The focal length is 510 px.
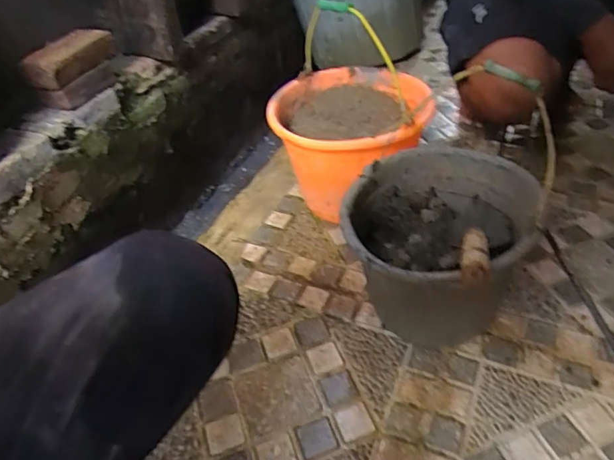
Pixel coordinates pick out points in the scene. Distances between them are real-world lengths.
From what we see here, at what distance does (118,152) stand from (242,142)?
488 mm

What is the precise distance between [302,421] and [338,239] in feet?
1.146

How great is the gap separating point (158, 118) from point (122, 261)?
34.59 inches

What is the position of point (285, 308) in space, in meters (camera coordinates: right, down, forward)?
(-0.034, 0.126, 0.836)

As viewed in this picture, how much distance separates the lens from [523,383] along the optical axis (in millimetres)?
699

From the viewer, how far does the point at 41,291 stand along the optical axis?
371 mm

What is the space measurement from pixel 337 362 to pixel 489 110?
1.795ft

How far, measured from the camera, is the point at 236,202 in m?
1.087

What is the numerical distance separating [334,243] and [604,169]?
62.4 centimetres

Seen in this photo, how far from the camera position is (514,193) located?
768mm

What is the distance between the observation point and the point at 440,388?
27.67 inches

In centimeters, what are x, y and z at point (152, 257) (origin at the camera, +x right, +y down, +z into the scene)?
(-11.0, 1.9, 37.5)

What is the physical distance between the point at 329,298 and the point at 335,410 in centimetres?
19.8

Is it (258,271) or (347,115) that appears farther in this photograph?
(347,115)

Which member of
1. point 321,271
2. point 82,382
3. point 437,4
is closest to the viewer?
point 82,382

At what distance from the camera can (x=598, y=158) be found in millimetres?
1091

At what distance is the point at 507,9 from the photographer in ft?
3.047

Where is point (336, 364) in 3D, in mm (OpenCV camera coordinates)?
(44, 194, 750)

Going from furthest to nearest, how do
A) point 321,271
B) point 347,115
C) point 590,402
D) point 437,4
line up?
point 437,4 → point 347,115 → point 321,271 → point 590,402

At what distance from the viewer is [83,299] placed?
35.2 cm

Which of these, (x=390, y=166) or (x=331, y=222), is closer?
(x=390, y=166)

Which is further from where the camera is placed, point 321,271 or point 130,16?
point 130,16

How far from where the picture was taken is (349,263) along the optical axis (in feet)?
2.951
